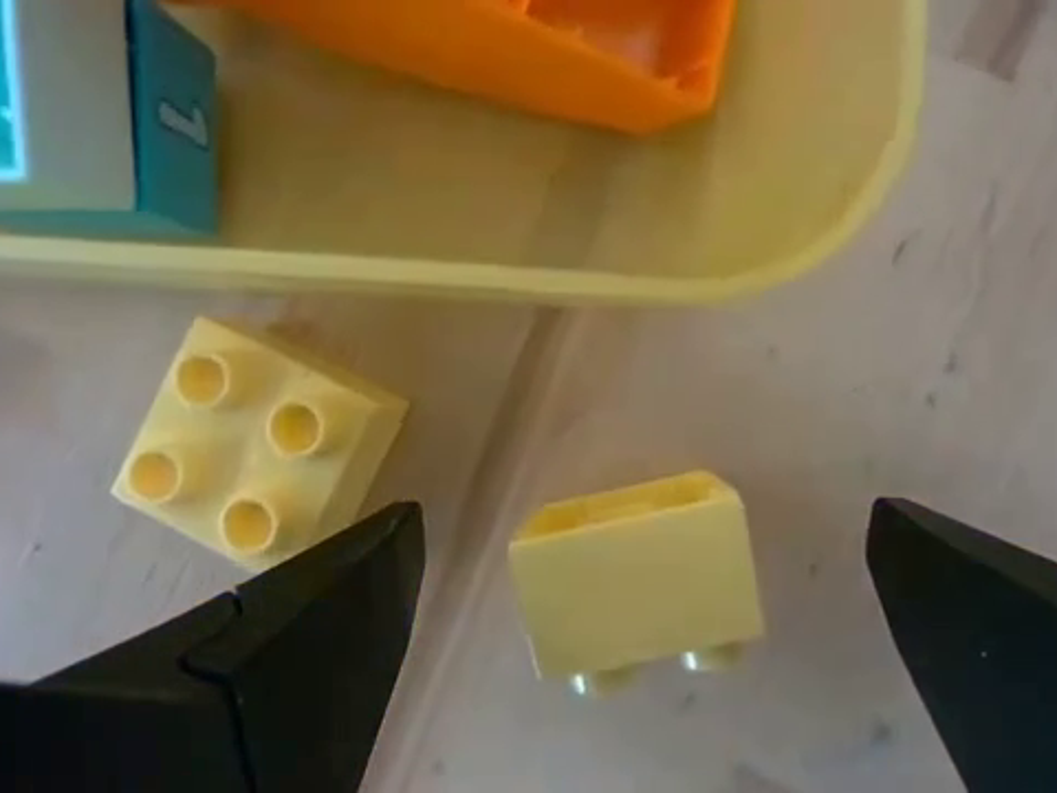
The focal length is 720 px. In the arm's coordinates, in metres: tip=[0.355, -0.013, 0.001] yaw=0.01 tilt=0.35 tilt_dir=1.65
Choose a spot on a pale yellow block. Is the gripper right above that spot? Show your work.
Pale yellow block: at (637, 578)
Going straight down, the gripper lands at: (651, 527)
Error right in the image ~ -0.002 m
Error up in the image ~ -0.005 m
Image right, in the arm's axes = (cos(yaw), sin(yaw)) = (cos(0.01), sin(0.01)) = (1.000, 0.010)
Image up, in the arm's axes = (-sin(yaw), cos(yaw)) = (-0.010, 1.000)
Move = error right * image right + error up * image up = -0.002 * (1.000, 0.010) + (-0.005) * (-0.010, 1.000) = (-0.002, -0.005) m
New position = tip + move = (0.355, -0.013) + (-0.002, -0.005) = (0.353, -0.018) m
Distance to move = sqrt((-0.002)**2 + (-0.005)**2) = 0.005 m
Lined up (within 0.02 m)? 0.005 < 0.02, so yes
